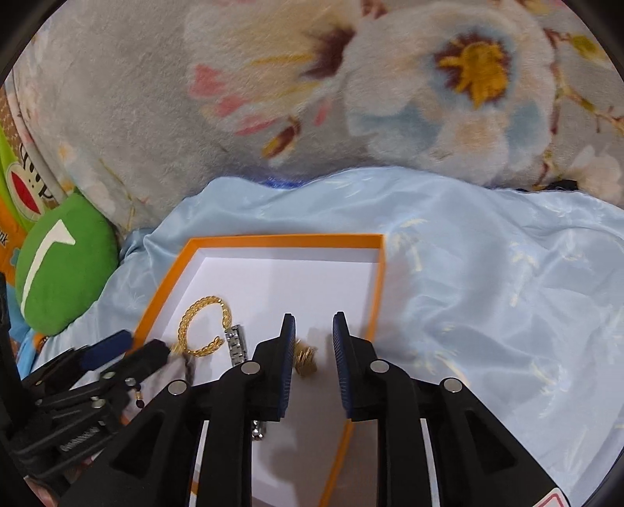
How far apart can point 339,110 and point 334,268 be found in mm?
140

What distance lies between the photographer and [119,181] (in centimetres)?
27.8

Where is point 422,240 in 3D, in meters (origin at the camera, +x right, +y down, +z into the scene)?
(0.080, -0.016, 0.164)

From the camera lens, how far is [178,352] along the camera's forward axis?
0.609 ft

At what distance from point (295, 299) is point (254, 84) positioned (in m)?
0.19

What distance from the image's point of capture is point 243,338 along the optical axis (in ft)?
0.58

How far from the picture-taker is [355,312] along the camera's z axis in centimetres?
16.4

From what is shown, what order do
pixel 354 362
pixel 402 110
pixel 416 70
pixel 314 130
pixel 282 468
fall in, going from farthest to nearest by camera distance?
pixel 314 130, pixel 402 110, pixel 416 70, pixel 282 468, pixel 354 362

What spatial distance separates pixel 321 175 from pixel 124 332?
0.24 m

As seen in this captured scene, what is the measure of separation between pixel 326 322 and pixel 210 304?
11.6cm

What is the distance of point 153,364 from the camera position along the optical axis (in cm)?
11.4

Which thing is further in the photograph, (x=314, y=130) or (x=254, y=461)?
(x=314, y=130)

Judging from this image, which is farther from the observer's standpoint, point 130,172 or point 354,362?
point 130,172

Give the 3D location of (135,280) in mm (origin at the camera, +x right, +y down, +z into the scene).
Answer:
(-257, 26, 279)

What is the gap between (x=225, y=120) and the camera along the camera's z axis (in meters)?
0.20

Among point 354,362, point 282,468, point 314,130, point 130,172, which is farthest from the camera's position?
point 130,172

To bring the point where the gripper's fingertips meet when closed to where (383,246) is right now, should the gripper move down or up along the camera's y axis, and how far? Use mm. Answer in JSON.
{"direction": "up", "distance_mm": 47}

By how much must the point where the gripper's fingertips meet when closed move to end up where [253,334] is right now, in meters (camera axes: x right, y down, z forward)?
(-0.048, 0.019, 0.049)

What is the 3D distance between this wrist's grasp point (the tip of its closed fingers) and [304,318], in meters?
0.05

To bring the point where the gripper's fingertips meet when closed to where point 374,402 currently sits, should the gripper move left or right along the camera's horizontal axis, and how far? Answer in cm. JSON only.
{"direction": "right", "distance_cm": 1.8}

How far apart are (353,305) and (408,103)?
6.80 inches

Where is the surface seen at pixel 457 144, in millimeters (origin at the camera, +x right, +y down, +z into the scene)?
(133, -108, 175)

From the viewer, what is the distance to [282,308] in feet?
0.61

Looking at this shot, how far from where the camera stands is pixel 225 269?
0.23 meters

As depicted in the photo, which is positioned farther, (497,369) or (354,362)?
(497,369)

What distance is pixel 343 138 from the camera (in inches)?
8.18

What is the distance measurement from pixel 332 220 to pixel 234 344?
0.12 meters
